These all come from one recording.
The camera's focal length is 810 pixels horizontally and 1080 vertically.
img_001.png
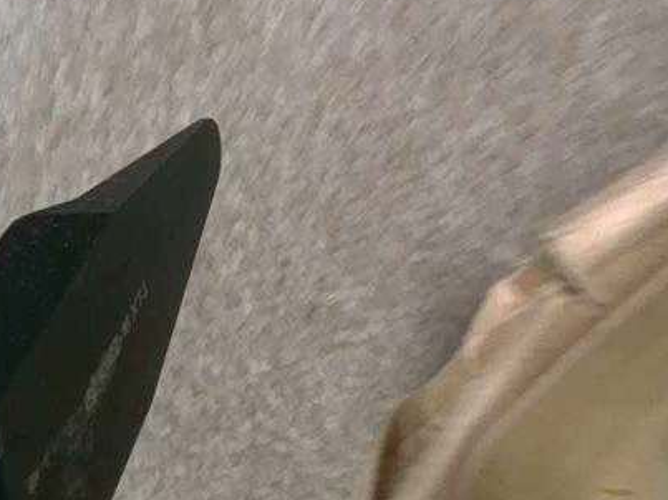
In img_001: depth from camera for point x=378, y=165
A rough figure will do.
Approximately 22 centimeters.

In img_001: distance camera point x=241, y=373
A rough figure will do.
The depth is 23 centimeters.

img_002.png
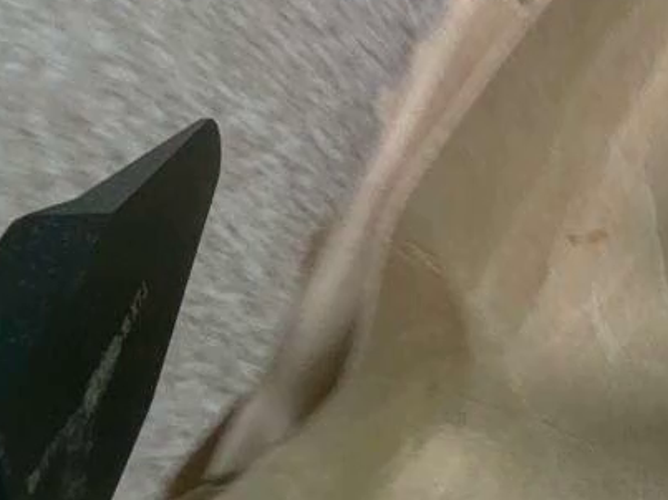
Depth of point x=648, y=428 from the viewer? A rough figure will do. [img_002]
Maybe 15 centimeters.

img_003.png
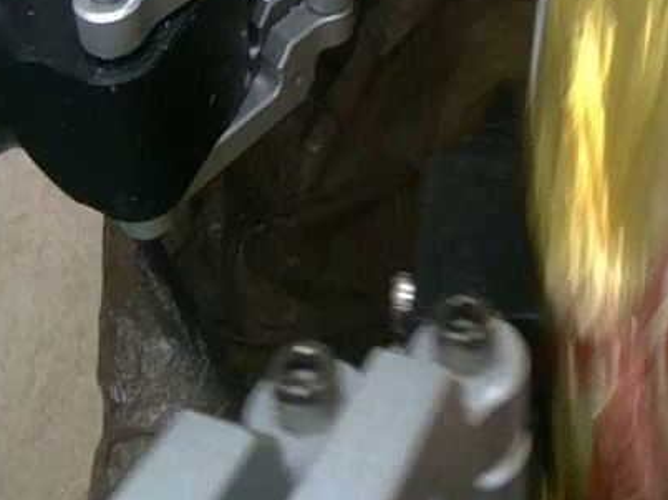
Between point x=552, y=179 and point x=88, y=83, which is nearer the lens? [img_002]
I'd say point x=552, y=179.

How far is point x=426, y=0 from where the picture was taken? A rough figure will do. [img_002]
Estimated at 16 centimeters.

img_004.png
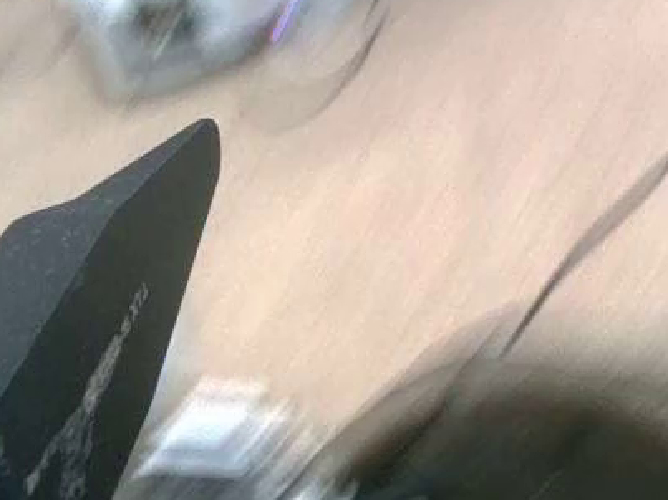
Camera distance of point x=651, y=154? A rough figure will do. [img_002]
Approximately 14 centimeters.

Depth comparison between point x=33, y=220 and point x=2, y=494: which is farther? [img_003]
Point x=33, y=220.

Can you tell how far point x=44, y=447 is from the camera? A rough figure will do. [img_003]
That's 81 centimeters.

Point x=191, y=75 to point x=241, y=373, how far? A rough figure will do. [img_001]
I get 6 centimeters.

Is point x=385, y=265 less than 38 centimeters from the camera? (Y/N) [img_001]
Y

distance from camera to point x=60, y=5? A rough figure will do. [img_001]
24 centimeters.

